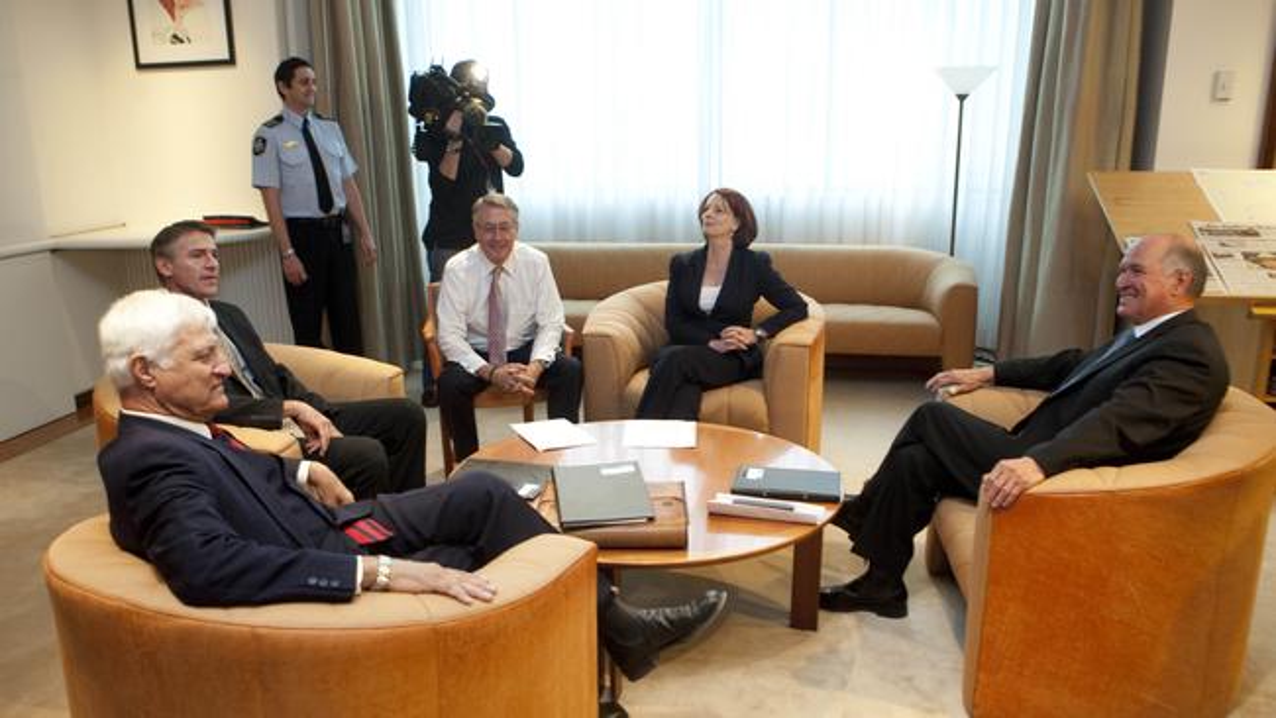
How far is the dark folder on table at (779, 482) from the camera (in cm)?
255.5
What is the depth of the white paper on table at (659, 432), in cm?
302.0
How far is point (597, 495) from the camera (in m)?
2.41
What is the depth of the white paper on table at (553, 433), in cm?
298.6
